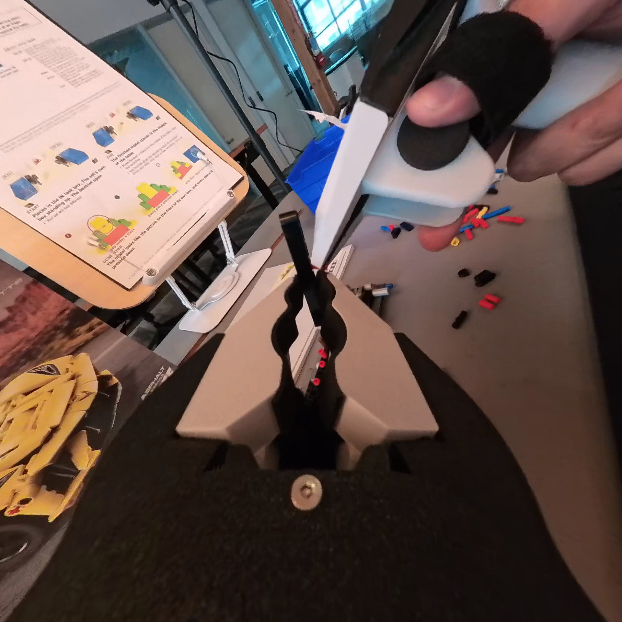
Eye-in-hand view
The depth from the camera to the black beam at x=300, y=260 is 13 centimeters.
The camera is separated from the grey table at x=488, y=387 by 17 centimeters.
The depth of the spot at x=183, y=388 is 8 centimeters.
